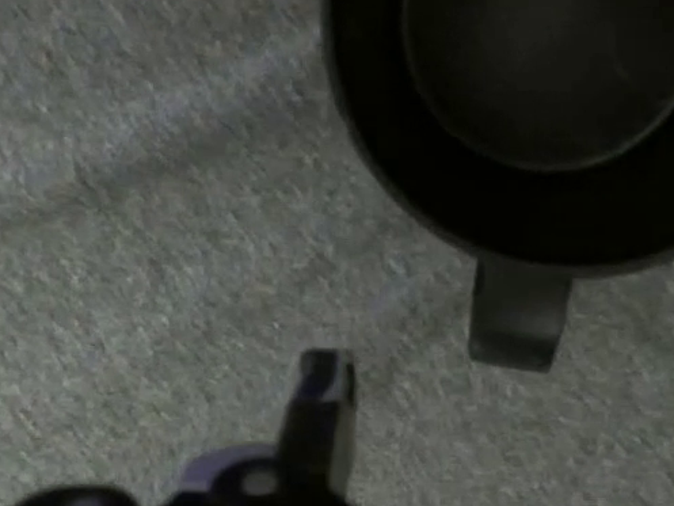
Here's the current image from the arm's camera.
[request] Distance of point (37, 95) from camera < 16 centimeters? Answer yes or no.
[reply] No
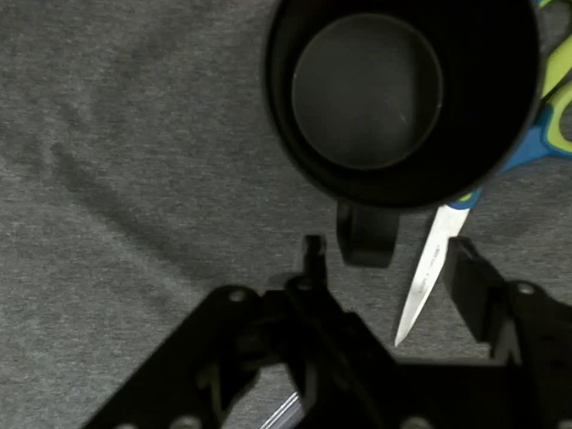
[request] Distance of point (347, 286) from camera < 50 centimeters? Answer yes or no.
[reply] Yes
